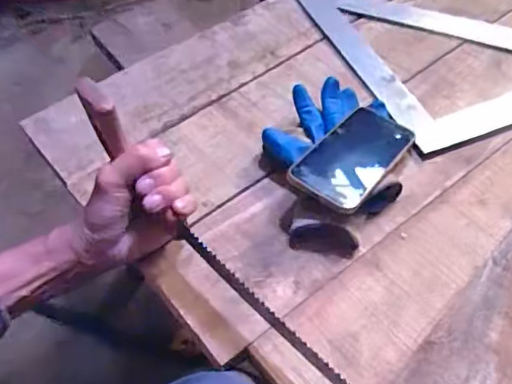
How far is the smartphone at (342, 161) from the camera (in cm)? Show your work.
Edges: (384, 116), (315, 198)
Actual size across the view ~ 11.1 cm
Apparent size = sqrt((384 - 315)**2 + (198 - 116)**2) = 107 px
Focal length ~ 490 px
Distance = focal length * actual size / apparent size = 490 * 11.1 / 107 = 50.8 cm
